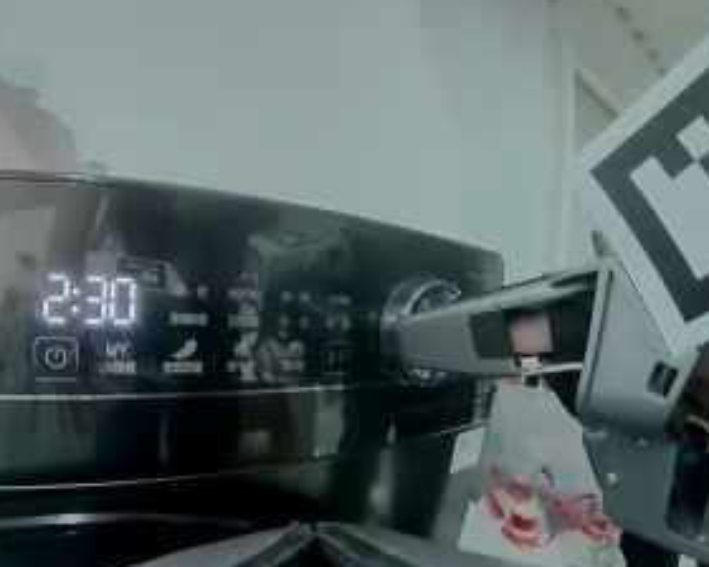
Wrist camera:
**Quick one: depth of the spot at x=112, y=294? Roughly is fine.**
14 centimetres

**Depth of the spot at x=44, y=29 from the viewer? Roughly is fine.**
64 centimetres

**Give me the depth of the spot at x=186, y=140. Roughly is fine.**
84 centimetres

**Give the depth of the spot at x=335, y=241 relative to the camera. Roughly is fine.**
20 centimetres

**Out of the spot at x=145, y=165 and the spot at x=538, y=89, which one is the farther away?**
the spot at x=538, y=89

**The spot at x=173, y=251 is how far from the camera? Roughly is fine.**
15 centimetres

